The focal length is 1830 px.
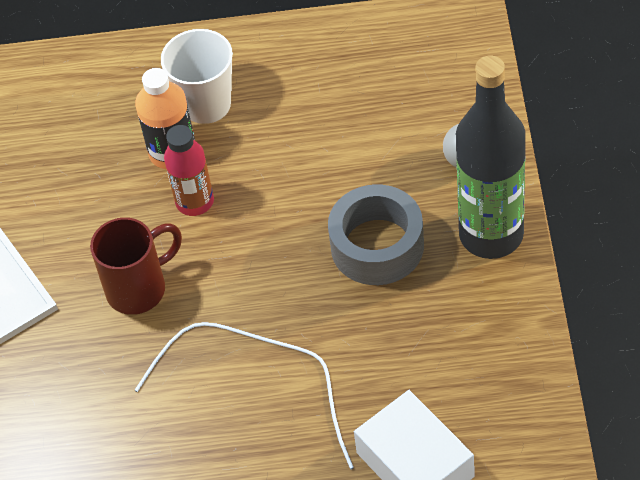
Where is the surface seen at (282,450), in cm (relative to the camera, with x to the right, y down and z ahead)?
(-4.1, 23.1, 200.1)

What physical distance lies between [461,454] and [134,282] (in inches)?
16.73

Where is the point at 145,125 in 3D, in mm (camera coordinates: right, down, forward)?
(-208, -136, 2173)

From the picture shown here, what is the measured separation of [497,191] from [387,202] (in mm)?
167

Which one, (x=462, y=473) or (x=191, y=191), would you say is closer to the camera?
(x=462, y=473)

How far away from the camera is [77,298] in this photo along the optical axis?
213.6cm

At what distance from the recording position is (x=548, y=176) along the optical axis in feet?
9.671

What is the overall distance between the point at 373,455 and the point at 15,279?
50.2 centimetres

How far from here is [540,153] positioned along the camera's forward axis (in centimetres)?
297.5

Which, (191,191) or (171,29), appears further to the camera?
(171,29)

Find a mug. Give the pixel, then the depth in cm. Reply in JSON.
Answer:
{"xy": [126, 249], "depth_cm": 212.6}

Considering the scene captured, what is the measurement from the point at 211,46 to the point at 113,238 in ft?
0.975

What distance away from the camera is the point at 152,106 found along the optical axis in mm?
2148

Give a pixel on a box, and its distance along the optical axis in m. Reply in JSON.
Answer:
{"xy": [412, 444], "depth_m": 1.934}

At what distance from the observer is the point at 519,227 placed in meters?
2.098

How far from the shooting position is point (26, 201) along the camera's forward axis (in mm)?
2223

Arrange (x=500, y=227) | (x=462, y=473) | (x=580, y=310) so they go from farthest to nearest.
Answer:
(x=580, y=310) → (x=500, y=227) → (x=462, y=473)

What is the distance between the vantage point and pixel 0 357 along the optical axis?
6.885 feet

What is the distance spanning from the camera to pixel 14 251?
7.115 ft
